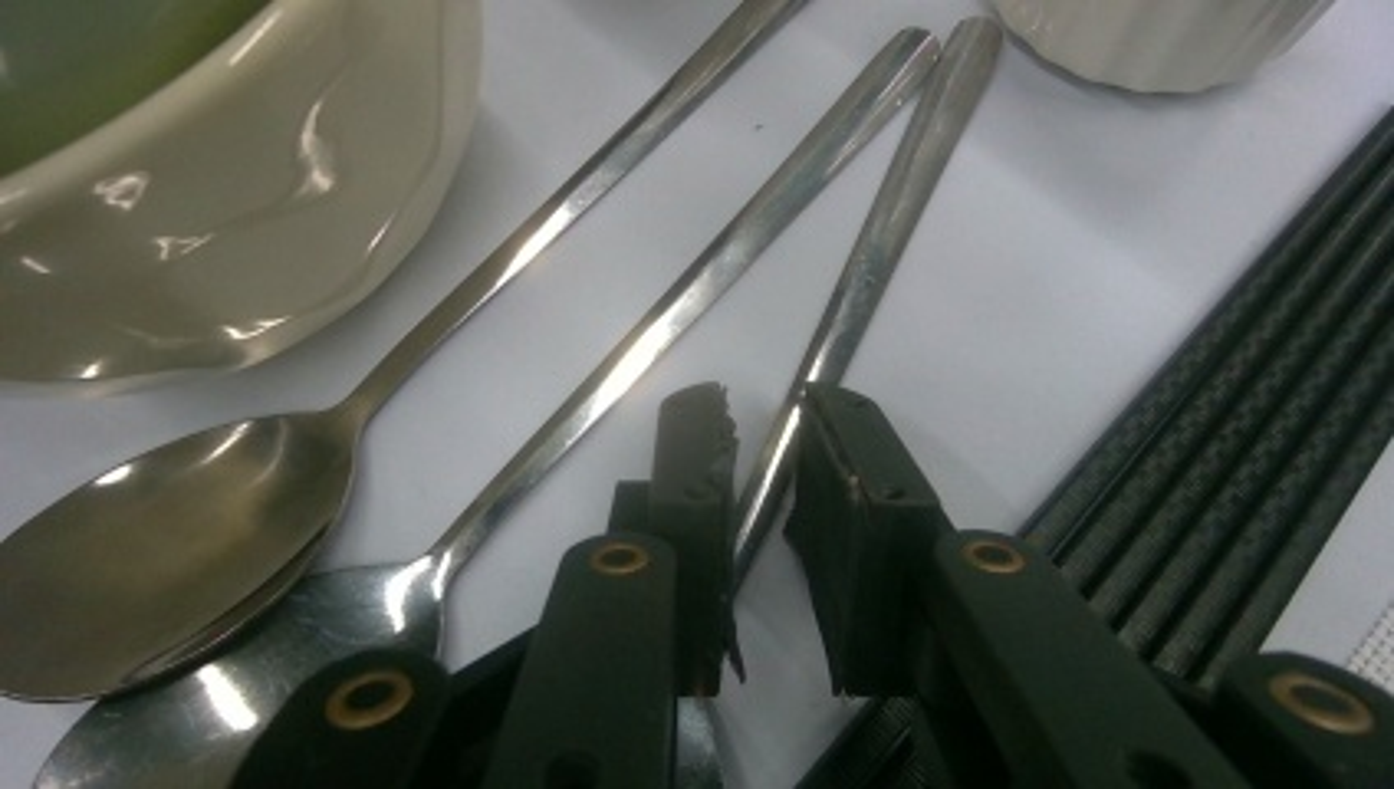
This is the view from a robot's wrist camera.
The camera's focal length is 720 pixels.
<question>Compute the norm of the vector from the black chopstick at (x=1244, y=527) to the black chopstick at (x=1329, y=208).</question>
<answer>62 mm or so.</answer>
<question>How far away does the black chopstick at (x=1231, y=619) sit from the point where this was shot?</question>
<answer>I'd say 102 mm.</answer>
